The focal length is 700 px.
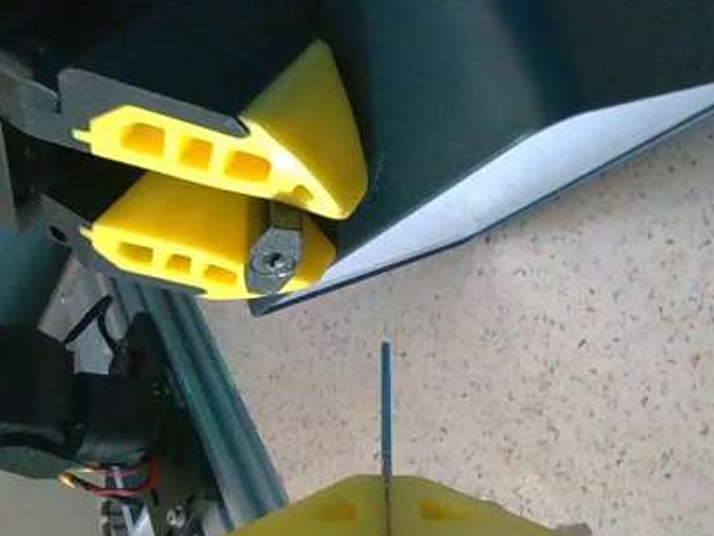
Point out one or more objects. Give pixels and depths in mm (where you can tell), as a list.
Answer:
- padlock (276, 244): 177 mm
- key (386, 416)

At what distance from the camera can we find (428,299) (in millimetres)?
355

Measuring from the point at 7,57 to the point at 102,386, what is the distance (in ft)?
1.254

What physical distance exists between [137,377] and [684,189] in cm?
40.8

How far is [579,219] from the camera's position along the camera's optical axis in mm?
297

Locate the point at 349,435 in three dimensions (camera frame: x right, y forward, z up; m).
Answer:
(-0.004, 0.379, -0.091)

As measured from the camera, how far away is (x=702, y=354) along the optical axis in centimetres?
24.7

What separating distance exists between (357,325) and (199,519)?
188 millimetres

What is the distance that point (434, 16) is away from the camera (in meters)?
0.150

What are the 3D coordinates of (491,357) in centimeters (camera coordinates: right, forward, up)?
(6.2, 31.8, -4.1)

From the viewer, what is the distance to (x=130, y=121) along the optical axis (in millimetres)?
149

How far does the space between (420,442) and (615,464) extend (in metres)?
0.103

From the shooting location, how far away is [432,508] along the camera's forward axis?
3.21 inches

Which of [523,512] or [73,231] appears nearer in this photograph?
[73,231]

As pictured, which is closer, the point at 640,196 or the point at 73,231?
the point at 73,231

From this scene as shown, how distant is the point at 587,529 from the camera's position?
10.47 inches

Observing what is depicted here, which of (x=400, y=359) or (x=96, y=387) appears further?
(x=96, y=387)

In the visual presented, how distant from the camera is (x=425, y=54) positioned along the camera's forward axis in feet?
0.504
